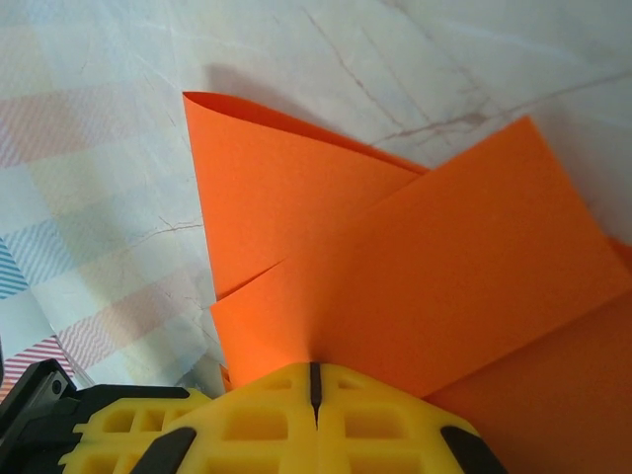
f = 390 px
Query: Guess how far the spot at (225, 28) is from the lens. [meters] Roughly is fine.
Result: 0.07 meters
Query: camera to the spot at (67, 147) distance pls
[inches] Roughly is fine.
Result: 6 inches
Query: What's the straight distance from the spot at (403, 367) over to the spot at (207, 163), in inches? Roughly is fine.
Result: 2 inches
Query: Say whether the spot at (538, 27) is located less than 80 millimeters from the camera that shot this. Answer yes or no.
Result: Yes
